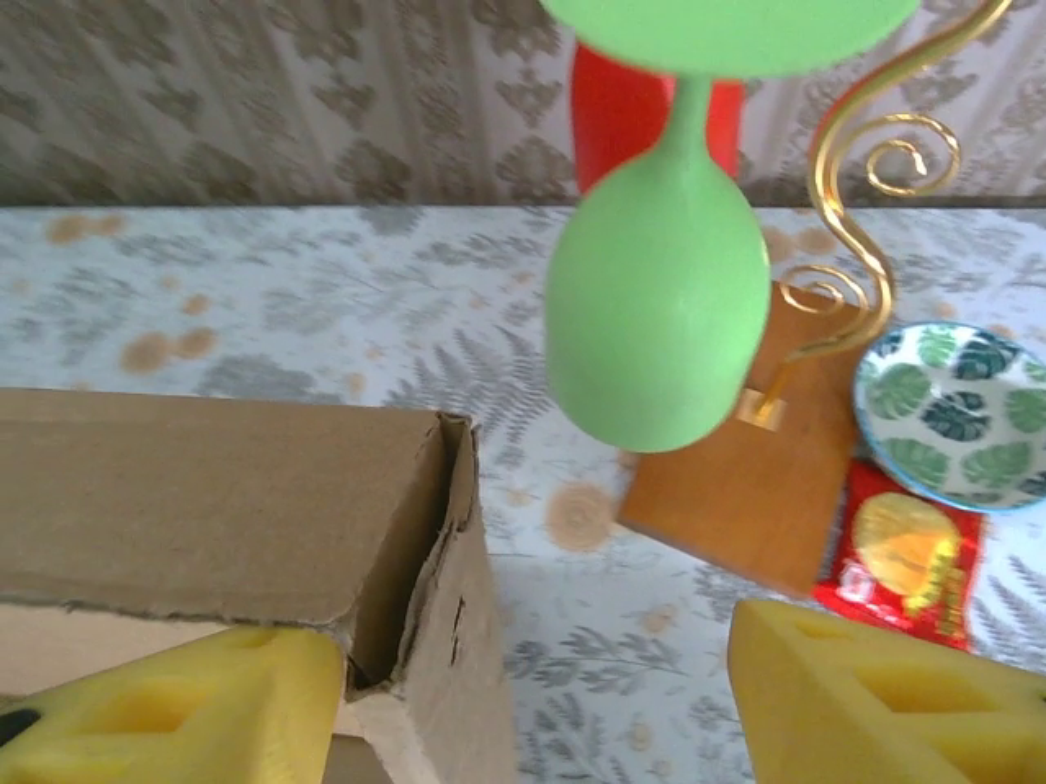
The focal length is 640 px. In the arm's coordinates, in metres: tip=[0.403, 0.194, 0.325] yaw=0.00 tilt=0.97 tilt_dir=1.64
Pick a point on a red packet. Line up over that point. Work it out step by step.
Red packet: pixel (909, 547)
Where the gripper would land: (586, 729)
Error right in the image ≈ 0.194 m
Error up in the image ≈ 0.088 m
Image right, in the arm's axes = (cos(yaw), sin(yaw)) = (cos(0.00), sin(0.00)) = (1.000, 0.000)
Image up, in the arm's axes = (-sin(yaw), cos(yaw)) = (0.000, 1.000)
Move = error right * image right + error up * image up = 0.194 * (1.000, 0.000) + 0.088 * (0.000, 1.000) = (0.194, 0.088) m
New position = tip + move = (0.403, 0.194) + (0.194, 0.088) = (0.597, 0.282) m
Length of the move = sqrt(0.194^2 + 0.088^2) = 0.213 m
Lined up before moving (within 0.02 m)? 0.213 >= 0.02, so no
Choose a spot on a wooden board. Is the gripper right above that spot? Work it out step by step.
Wooden board: pixel (746, 498)
Where the gripper would land: (586, 729)
Error right in the image ≈ 0.106 m
Error up in the image ≈ 0.124 m
Image right, in the arm's axes = (cos(yaw), sin(yaw)) = (cos(0.00), sin(0.00)) = (1.000, 0.000)
Image up, in the arm's axes = (-sin(yaw), cos(yaw)) = (0.000, 1.000)
Move = error right * image right + error up * image up = 0.106 * (1.000, 0.000) + 0.124 * (0.000, 1.000) = (0.106, 0.124) m
New position = tip + move = (0.403, 0.194) + (0.106, 0.124) = (0.509, 0.318) m
Length of the move = sqrt(0.106^2 + 0.124^2) = 0.163 m
Lined up (within 0.02 m)? 0.163 >= 0.02, so no
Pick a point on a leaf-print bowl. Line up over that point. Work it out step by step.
Leaf-print bowl: pixel (950, 396)
Where the gripper would land: (586, 729)
Error right in the image ≈ 0.251 m
Error up in the image ≈ 0.188 m
Image right, in the arm's axes = (cos(yaw), sin(yaw)) = (cos(0.00), sin(0.00)) = (1.000, 0.000)
Image up, in the arm's axes = (-sin(yaw), cos(yaw)) = (0.000, 1.000)
Move = error right * image right + error up * image up = 0.251 * (1.000, 0.000) + 0.188 * (0.000, 1.000) = (0.251, 0.188) m
New position = tip + move = (0.403, 0.194) + (0.251, 0.188) = (0.654, 0.382) m
Length of the move = sqrt(0.251^2 + 0.188^2) = 0.314 m
Lined up before moving (within 0.02 m)? 0.314 >= 0.02, so no
